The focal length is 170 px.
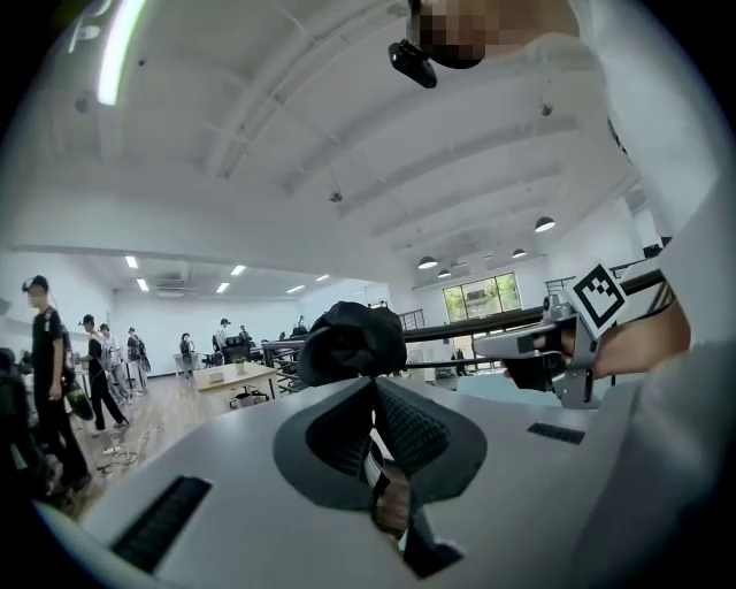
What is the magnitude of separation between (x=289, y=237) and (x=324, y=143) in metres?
1.617

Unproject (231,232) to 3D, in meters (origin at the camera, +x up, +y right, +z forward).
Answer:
(0.827, -1.899, 1.950)

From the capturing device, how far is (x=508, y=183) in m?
3.080

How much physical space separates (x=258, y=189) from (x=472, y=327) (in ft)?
11.006

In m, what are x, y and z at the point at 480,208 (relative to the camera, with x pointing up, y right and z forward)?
(2.372, 3.103, 4.125)

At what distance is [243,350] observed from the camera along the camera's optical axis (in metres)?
2.758

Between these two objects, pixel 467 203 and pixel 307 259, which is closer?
pixel 307 259

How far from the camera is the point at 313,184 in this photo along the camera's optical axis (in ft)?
9.081

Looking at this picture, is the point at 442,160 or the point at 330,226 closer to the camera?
the point at 442,160

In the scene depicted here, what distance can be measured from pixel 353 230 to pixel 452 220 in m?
2.949

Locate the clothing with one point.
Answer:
(352, 341)

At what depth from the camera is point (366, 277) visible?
15.348 ft

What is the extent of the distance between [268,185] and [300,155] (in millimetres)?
822

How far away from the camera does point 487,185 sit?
3342mm

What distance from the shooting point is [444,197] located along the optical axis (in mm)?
3839

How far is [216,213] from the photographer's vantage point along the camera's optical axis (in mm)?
1755

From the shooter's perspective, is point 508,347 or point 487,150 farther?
point 487,150

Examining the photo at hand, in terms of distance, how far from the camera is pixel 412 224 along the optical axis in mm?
4782
